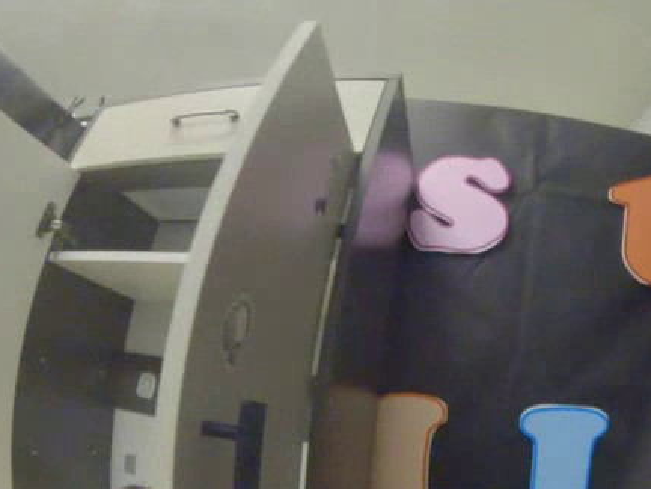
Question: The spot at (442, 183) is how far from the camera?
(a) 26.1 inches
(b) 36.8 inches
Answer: b

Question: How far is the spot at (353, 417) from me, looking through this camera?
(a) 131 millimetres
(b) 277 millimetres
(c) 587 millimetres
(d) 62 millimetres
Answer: c

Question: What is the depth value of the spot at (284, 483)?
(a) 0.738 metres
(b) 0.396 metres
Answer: b

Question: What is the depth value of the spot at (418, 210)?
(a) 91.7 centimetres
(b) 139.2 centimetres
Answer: a

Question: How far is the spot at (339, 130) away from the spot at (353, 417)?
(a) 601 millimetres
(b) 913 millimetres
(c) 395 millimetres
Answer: c

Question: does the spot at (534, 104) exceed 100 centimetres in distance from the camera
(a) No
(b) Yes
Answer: b

